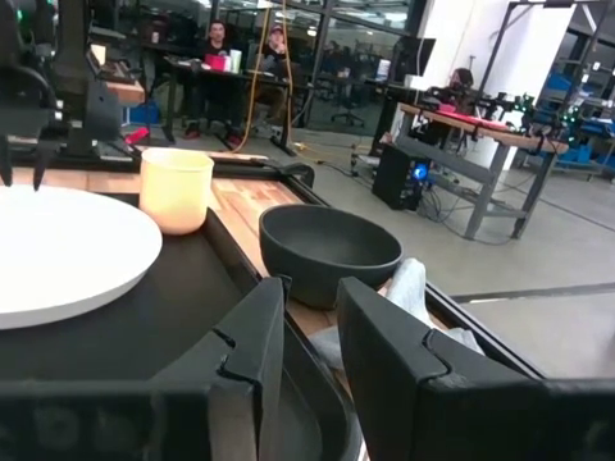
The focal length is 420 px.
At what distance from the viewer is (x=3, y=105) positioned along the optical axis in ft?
1.120

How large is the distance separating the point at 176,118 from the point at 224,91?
2.005 ft

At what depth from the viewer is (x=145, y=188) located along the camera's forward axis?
0.497 meters

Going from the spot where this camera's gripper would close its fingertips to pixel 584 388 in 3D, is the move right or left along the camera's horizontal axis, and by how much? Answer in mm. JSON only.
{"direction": "right", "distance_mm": 21}

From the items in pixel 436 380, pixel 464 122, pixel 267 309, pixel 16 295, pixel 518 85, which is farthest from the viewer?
pixel 518 85

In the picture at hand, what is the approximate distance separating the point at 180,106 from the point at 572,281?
3940 millimetres

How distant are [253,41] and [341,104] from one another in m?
1.501

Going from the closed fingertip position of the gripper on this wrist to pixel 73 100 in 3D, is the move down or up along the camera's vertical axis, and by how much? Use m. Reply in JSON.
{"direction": "up", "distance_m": 0.154}

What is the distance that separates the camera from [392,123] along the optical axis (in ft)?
15.867

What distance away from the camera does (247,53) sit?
4254 mm

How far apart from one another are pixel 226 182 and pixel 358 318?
702 millimetres

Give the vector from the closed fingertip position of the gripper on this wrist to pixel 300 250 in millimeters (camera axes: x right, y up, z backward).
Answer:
(-12, -5, -382)

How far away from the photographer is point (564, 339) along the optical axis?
7.529ft

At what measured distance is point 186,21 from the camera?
4144 millimetres

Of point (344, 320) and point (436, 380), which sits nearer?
point (436, 380)

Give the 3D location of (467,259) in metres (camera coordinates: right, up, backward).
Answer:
(1.135, -0.206, -3.067)

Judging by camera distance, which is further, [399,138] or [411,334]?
[399,138]

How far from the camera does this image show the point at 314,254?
49.5 centimetres

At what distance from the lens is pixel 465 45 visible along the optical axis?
421.2 cm

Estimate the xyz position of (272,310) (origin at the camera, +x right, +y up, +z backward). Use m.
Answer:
(-0.007, -0.016, -0.083)

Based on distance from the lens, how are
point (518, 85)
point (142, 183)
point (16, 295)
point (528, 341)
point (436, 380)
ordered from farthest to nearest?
1. point (518, 85)
2. point (528, 341)
3. point (142, 183)
4. point (16, 295)
5. point (436, 380)

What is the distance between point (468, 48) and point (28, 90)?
4612mm

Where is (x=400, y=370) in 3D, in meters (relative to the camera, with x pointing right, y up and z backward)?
(0.015, -0.022, -0.067)

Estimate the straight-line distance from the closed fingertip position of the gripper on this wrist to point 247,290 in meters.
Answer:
0.323

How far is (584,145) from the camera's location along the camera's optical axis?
609.7cm

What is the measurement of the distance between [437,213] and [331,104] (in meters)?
2.267

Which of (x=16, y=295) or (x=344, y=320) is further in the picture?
(x=16, y=295)
